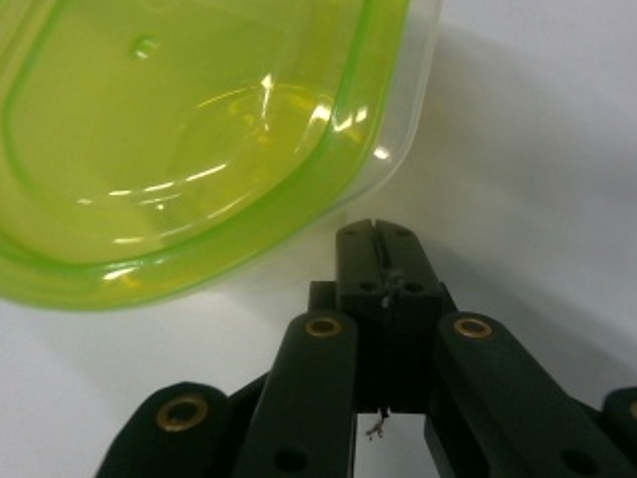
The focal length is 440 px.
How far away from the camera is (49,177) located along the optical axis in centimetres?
15.8

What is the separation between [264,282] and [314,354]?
0.159 ft

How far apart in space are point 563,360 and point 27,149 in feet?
0.626

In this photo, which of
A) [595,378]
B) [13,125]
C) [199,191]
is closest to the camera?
[595,378]

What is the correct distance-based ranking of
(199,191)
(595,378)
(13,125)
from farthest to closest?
(13,125)
(199,191)
(595,378)

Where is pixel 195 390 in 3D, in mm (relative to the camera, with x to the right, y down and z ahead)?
(-17, 21, 60)

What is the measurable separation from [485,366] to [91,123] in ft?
0.528

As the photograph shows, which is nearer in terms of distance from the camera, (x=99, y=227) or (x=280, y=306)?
(x=280, y=306)

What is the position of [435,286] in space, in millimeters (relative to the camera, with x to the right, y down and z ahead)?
(20, 8, 75)

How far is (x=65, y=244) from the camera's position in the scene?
139 mm

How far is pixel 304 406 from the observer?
0.054 m

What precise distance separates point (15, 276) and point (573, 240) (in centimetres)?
16.4

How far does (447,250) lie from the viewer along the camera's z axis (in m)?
0.116

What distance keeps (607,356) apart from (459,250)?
0.041m

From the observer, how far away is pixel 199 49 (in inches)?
6.34

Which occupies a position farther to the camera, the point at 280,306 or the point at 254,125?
the point at 254,125

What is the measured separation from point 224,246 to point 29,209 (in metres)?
0.086

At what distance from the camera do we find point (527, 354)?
62 mm

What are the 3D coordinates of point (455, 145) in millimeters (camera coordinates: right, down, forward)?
(40, -27, 125)

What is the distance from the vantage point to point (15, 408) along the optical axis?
13.5 cm

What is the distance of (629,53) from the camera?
12.0 cm

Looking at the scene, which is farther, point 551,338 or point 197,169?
point 197,169

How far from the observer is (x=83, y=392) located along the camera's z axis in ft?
0.429
